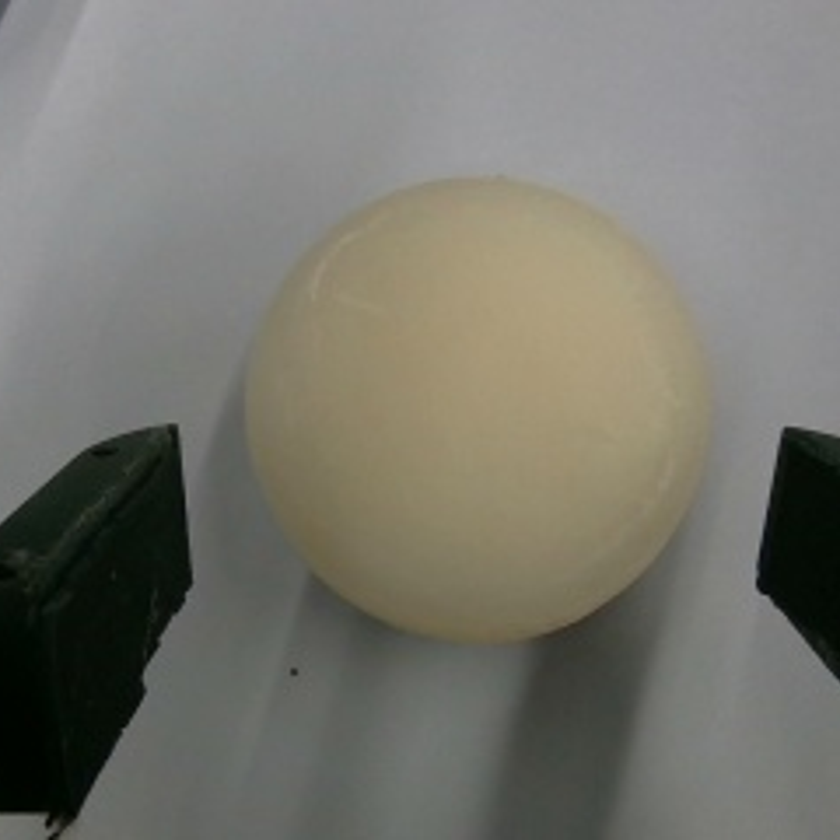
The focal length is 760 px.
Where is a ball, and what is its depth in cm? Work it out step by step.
Position in the image: (477, 407)
Endpoints: (315, 573), (641, 247)
Apparent size = √((641 − 315)² + (573 − 247)²) = 461 px
Actual size ≈ 6.4 cm
Distance = focal length × actual size ÷ apparent size = 760 × 6.4 ÷ 461 = 10.6 cm
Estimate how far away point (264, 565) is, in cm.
13.2
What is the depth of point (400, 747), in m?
0.126
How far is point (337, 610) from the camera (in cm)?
13.0
